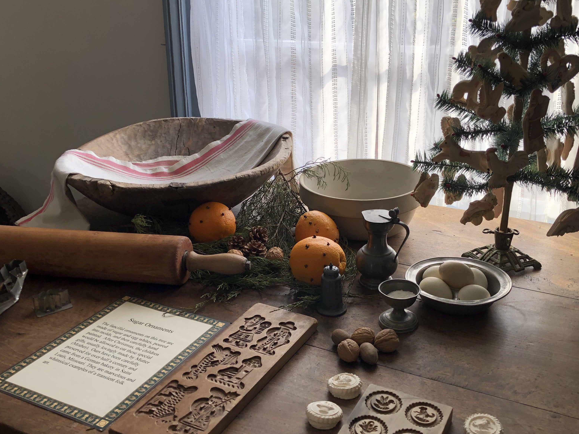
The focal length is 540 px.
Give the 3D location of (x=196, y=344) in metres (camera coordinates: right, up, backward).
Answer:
(-0.14, -0.20, -0.84)

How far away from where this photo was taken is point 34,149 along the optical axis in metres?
2.35

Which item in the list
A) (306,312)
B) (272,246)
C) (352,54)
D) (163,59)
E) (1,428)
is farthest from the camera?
(163,59)

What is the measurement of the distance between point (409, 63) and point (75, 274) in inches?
39.1

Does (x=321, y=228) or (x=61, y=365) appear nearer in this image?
(x=61, y=365)

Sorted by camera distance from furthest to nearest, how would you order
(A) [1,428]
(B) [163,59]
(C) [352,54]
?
(B) [163,59] > (C) [352,54] > (A) [1,428]

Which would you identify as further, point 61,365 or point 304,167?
point 304,167

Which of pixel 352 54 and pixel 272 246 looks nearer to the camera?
pixel 272 246

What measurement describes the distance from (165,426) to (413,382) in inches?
13.1

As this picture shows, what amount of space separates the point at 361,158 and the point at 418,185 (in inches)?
13.9

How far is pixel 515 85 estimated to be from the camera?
3.03 ft

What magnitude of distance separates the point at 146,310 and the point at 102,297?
110 millimetres

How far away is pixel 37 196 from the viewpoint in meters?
2.43

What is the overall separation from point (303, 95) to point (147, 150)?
50 centimetres

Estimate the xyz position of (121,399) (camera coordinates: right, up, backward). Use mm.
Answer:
(-224, -245, -733)

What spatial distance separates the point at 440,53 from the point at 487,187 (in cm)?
56

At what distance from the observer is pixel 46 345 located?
0.87 meters

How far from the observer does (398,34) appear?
4.70 feet

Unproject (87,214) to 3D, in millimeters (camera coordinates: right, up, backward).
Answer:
(-490, 7, -1341)

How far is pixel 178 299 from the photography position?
0.99 metres

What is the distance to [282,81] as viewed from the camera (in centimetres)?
165

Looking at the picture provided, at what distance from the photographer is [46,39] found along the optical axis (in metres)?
2.11

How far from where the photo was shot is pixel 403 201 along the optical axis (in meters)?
1.11
